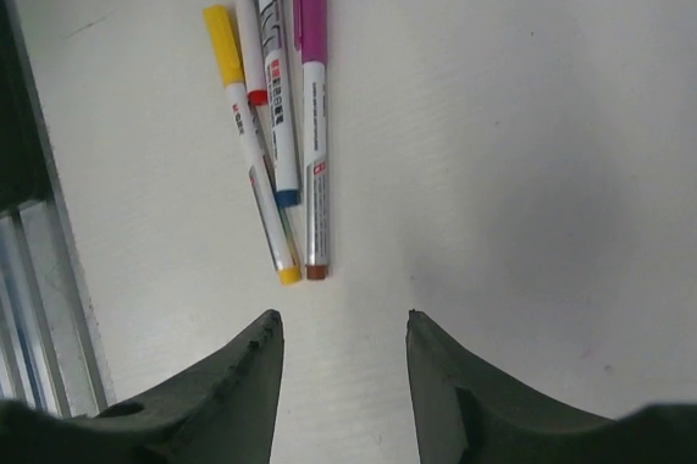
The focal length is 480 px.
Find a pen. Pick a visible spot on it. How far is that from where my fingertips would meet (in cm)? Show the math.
Where the fingertips would meet: pixel (345, 321), depth ~ 14.9 cm
Pen: pixel (216, 16), depth ~ 22.4 cm
Forward = object depth - fingertip depth = 22.4 - 14.9 = 7.5 cm
Right of the fingertips ~ -6.2 cm
Down from the fingertips ~ -13.6 cm
Straight-line distance = sqrt(forward**2 + right**2 + down**2) = sqrt(7.5**2 + (-6.2)**2 + (-13.6)**2) = 16.7 cm
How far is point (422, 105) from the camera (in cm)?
21.0
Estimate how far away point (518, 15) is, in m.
0.20
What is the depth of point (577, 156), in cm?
19.2
